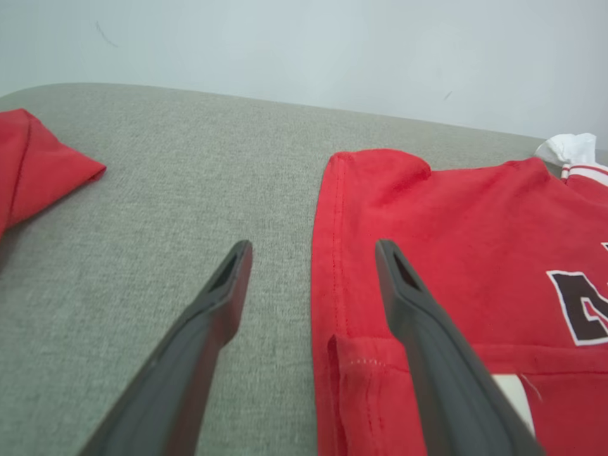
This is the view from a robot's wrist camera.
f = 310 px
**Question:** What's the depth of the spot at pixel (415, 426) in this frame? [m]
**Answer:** 0.118 m

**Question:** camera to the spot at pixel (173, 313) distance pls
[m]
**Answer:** 0.143 m

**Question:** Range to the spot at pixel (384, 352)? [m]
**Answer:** 0.127 m

